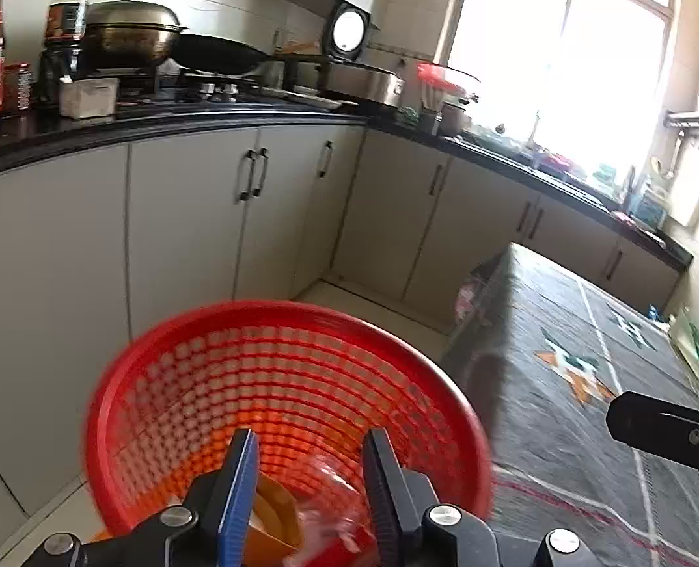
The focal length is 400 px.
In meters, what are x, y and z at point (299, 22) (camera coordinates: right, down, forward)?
(-0.209, -1.304, 1.661)

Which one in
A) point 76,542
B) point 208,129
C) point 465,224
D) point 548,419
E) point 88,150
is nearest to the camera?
point 76,542

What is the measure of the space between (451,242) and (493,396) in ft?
4.542

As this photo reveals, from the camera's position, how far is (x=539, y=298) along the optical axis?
447 mm

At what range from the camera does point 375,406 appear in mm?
265

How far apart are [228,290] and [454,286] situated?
964 millimetres

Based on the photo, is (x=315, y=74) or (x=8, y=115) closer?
(x=8, y=115)

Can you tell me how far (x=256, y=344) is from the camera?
26.7 cm

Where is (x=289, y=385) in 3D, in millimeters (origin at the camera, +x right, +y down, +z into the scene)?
(-43, 73, 279)

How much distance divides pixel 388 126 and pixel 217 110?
94.2 centimetres

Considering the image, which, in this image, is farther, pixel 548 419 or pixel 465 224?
pixel 465 224

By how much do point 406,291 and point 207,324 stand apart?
5.081 feet

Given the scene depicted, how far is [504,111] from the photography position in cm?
183.4

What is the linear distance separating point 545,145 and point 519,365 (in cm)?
191.8

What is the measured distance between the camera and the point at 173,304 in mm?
848

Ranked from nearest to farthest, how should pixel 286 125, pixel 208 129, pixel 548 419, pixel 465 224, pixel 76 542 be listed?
pixel 76 542
pixel 548 419
pixel 208 129
pixel 286 125
pixel 465 224

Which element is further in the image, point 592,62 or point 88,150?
point 592,62

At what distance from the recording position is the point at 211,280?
967mm

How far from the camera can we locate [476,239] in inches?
60.86

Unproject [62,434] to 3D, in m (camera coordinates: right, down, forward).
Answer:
(-0.563, 0.282, 0.596)

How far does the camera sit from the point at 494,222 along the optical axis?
1.494 m

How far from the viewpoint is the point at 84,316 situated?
591 millimetres

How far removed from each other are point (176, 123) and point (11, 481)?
2.434 ft
